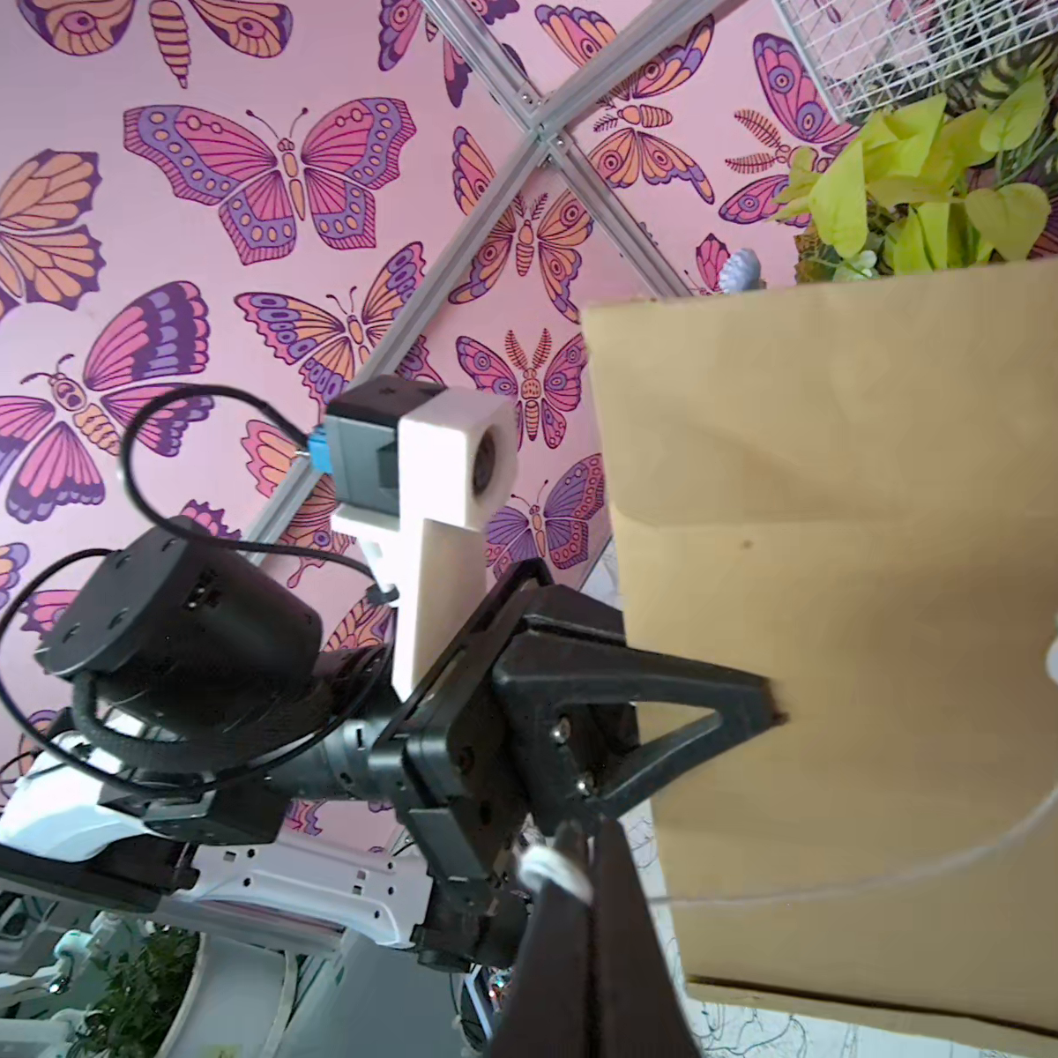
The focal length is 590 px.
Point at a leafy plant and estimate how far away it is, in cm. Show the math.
Position in the image: (129, 1023)
Opposite edges: (107, 987), (177, 1010)
Apparent span = sqrt((177 - 107)**2 + (1010 - 987)**2) = 74 px
Physical span ~ 9.3 cm
Depth = focal length * physical span / apparent span = 590 * 9.3 / 74 = 74.1 cm
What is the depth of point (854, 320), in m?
0.120
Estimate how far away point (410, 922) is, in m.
0.528
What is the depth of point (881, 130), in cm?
42.1
